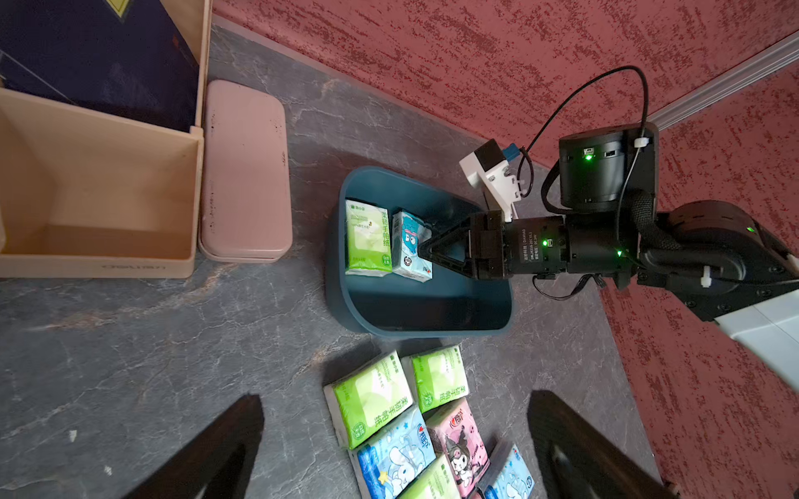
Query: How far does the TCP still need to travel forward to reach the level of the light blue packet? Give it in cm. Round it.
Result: It's 24 cm.
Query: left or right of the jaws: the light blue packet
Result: Easy: right.
